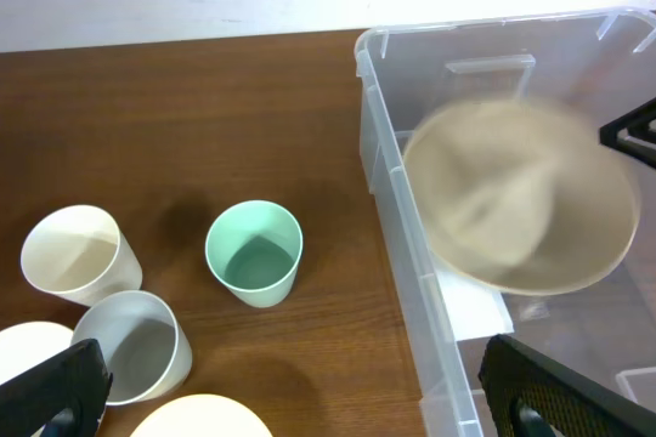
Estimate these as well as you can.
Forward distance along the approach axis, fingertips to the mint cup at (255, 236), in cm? 26cm.
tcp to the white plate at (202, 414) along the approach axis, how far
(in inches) 5in.
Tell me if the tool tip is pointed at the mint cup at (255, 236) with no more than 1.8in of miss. No.
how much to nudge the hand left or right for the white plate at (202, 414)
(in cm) 7cm to the left.
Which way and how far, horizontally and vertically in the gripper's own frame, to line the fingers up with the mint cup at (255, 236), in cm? 4cm to the left, then 10cm down.
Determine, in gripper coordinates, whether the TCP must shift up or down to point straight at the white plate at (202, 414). Down.
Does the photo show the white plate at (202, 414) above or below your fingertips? Below.
